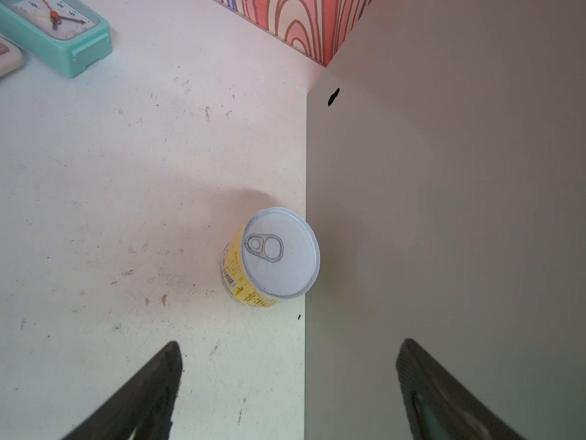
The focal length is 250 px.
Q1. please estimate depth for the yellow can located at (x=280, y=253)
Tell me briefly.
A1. Its depth is about 20.7 cm.

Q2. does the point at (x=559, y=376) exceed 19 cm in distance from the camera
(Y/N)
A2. N

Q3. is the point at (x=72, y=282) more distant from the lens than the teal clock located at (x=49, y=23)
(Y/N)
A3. N

